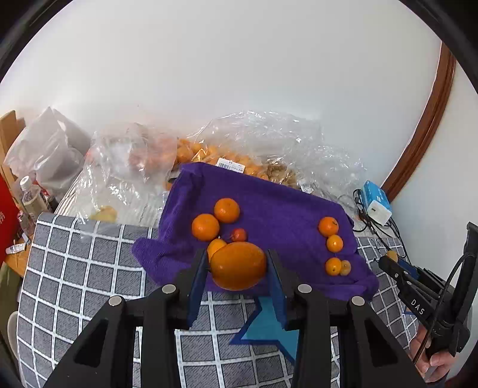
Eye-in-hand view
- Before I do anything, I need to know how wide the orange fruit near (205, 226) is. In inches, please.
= 1.5
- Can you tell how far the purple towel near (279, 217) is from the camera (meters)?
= 0.339
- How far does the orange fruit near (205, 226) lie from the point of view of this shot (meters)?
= 0.246
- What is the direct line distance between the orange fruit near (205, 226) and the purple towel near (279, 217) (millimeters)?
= 155
